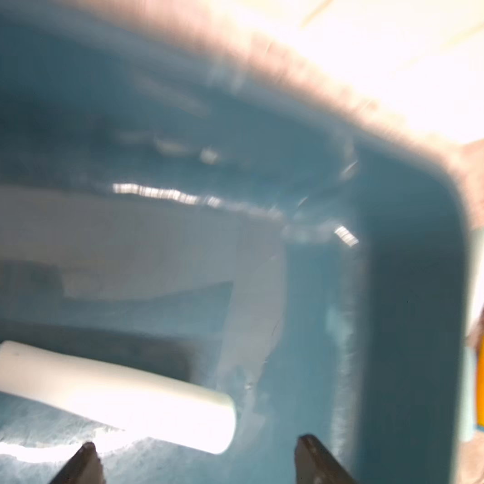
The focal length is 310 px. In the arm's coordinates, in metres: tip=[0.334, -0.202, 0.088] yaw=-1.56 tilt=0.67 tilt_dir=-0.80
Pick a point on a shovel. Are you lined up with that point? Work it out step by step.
Shovel: pixel (110, 389)
Going straight down, the gripper lands at: (152, 400)
Gap right in the picture ≈ -0.016 m
Gap up in the picture ≈ 0.005 m
Picture right, in the arm's axes = (cos(yaw), sin(yaw)) = (cos(-1.56), sin(-1.56)) = (0.011, -1.000)
Picture up, in the arm's axes = (-sin(yaw), cos(yaw)) = (1.000, 0.011)
Move = gap right * picture right + gap up * picture up = -0.016 * (0.011, -1.000) + 0.005 * (1.000, 0.011) = (0.005, 0.016) m
Target = tip + move = (0.334, -0.202) + (0.005, 0.016) = (0.339, -0.186) m
Length of the move = sqrt(0.005^2 + 0.016^2) = 0.017 m
Lined up (within 0.02 m)? 0.017 < 0.02, so yes
